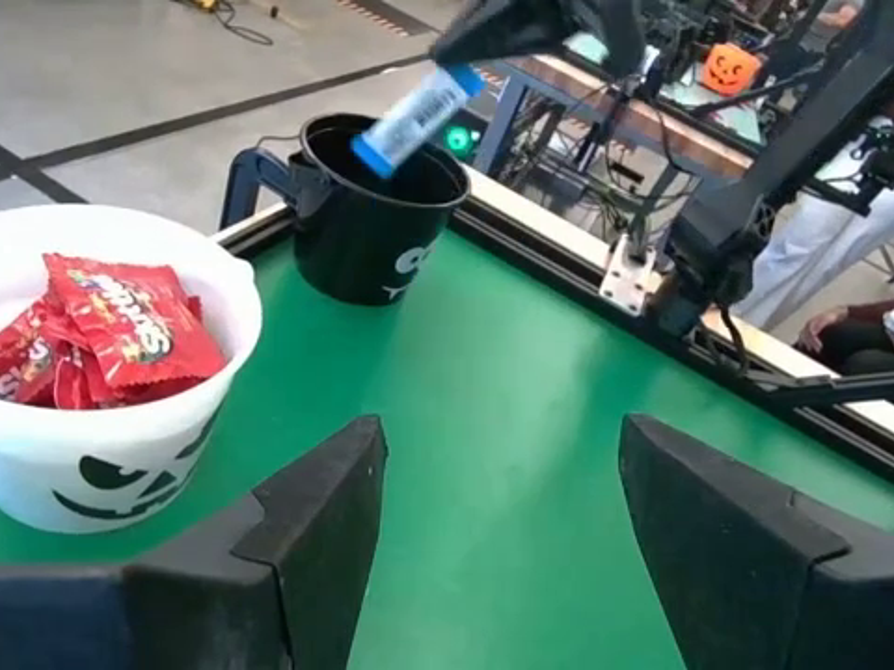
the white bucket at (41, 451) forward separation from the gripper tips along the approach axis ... 11.8 centimeters
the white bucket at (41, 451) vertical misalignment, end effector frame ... 7.2 centimeters down
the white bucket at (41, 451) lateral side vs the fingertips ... left
